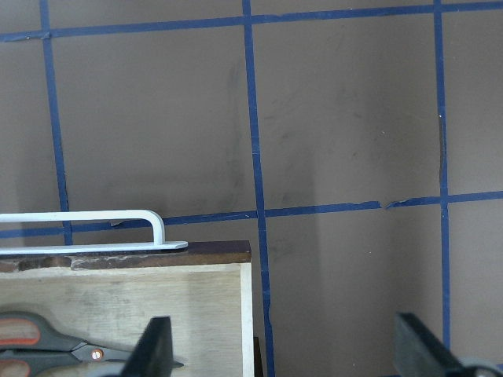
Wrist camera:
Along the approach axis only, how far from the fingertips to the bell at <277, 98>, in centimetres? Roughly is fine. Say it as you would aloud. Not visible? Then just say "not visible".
not visible
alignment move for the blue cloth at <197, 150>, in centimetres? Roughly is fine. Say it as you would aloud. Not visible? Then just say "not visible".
not visible
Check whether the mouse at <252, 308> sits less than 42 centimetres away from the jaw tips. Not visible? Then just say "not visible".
not visible
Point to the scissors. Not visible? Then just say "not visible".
<47, 345>
